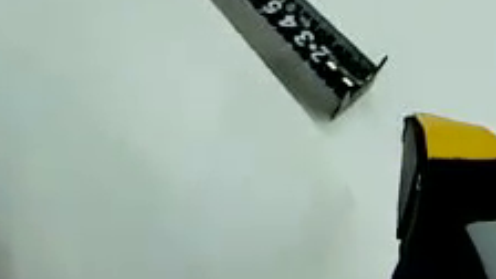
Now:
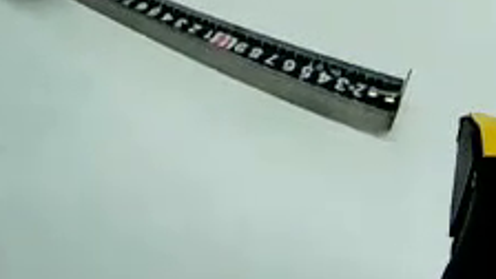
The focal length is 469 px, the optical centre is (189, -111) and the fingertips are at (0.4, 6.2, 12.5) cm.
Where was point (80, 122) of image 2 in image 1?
out of view
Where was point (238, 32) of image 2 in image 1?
out of view
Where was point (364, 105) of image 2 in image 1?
[315, 75]
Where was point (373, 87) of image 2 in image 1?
[336, 58]
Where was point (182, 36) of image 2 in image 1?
out of view
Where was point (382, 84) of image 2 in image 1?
[349, 60]
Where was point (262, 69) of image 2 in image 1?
out of view
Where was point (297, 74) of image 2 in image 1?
[262, 4]
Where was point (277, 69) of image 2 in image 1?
out of view
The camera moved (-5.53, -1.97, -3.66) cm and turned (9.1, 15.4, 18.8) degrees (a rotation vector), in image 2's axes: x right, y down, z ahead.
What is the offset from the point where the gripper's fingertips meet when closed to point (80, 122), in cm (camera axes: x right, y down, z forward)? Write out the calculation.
Match in image 1: out of view, so can't triangulate
Depth by eye ≈ 22.1 cm
Right of the camera ≈ -5.7 cm
Down from the camera ≈ 12.3 cm
From the fingertips = (right, down, depth) - fingertips = (-5.7, 12.3, 22.1) - (0.4, 6.2, 12.5) = (-6.1, 6.1, 9.6) cm
Between the fingers? no
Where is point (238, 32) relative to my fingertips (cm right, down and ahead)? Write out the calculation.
Match in image 1: out of view, so can't triangulate
Depth by eye ≈ 25.3 cm
Right of the camera ≈ 2.7 cm
Down from the camera ≈ 8.0 cm
From the fingertips = (right, down, depth) - fingertips = (2.7, 8.0, 25.3) - (0.4, 6.2, 12.5) = (2.3, 1.8, 12.8) cm
Between the fingers? no
